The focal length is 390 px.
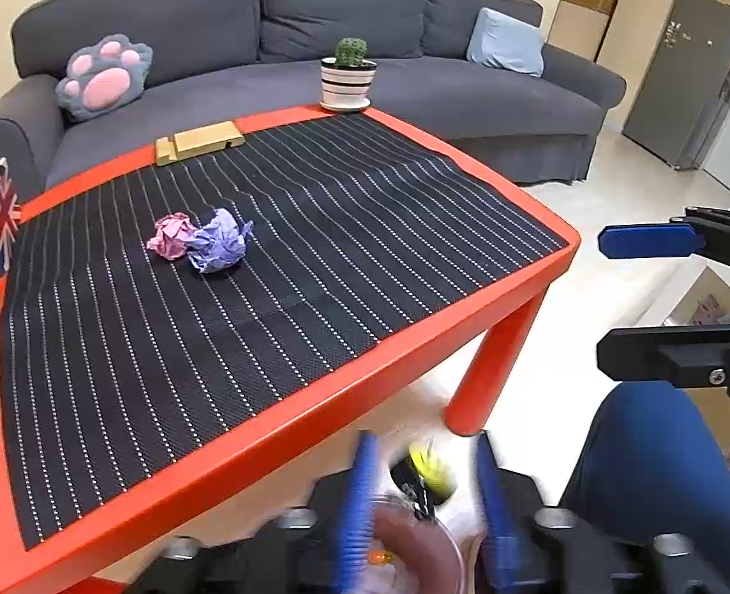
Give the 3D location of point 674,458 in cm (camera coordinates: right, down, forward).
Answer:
(25.2, 12.6, 22.7)

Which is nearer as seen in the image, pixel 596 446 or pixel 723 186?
pixel 596 446

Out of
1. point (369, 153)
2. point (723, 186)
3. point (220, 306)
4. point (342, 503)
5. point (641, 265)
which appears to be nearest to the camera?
point (342, 503)

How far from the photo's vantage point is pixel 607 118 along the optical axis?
2.816m

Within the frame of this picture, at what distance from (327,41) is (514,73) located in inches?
31.31

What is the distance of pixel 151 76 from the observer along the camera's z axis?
35.87 inches

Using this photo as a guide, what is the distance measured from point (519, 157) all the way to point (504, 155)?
0.325 feet

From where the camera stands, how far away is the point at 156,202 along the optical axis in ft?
1.324

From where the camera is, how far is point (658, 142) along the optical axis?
2.500 metres

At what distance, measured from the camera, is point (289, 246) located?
1.166 feet

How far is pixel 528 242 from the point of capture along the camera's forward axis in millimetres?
397

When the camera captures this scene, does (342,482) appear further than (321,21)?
No

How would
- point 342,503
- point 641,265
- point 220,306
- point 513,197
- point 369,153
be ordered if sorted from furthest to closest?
point 641,265, point 369,153, point 513,197, point 220,306, point 342,503

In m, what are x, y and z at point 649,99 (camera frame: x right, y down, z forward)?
(2.303, -1.820, 2.399)

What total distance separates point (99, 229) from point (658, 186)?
283.0 centimetres

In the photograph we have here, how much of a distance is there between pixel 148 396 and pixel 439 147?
0.503 m

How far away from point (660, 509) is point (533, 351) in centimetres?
71.9

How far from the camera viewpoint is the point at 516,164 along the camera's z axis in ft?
4.582

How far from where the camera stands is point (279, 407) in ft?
0.782

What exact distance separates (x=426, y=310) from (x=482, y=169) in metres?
0.310

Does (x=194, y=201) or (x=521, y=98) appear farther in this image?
(x=521, y=98)

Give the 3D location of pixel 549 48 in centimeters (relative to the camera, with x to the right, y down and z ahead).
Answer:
(84.2, -128.3, 152.1)

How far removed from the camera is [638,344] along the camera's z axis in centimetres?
9.6
